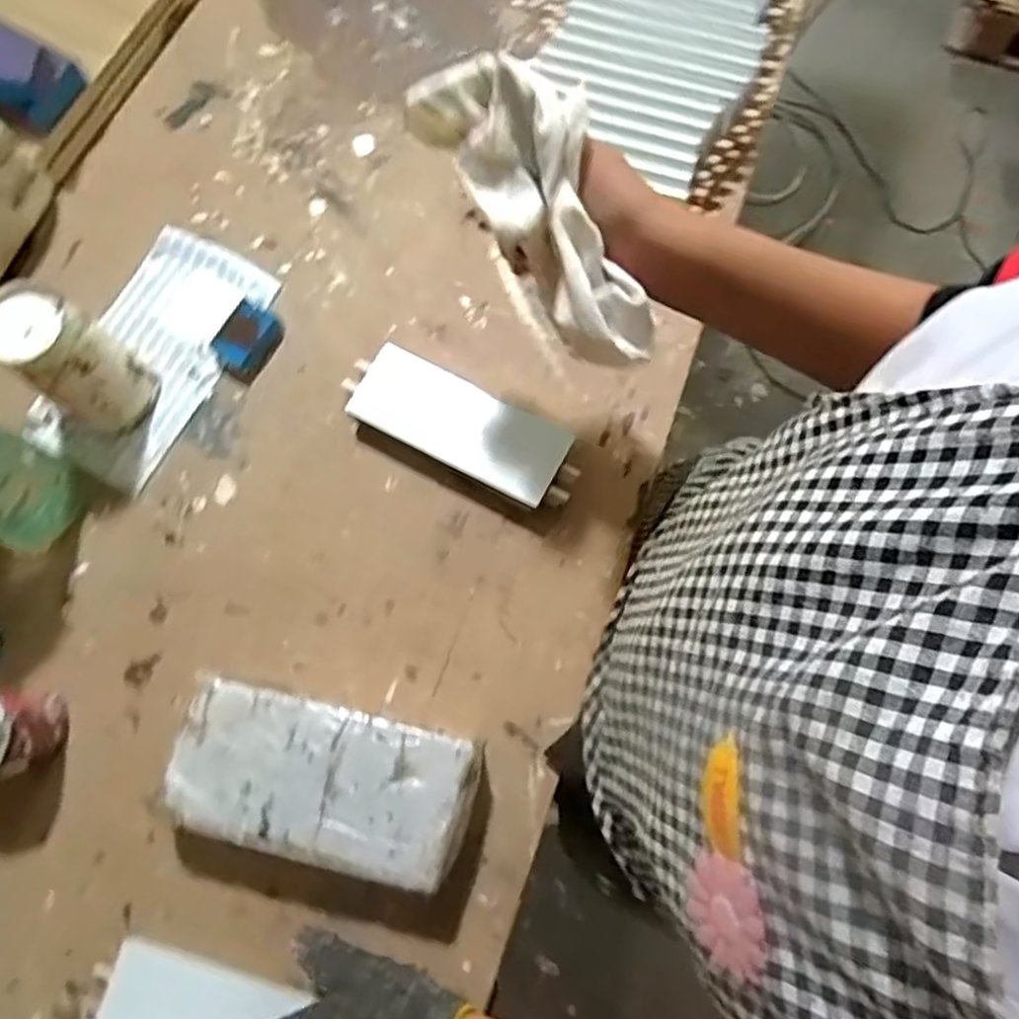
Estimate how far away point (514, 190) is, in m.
0.405
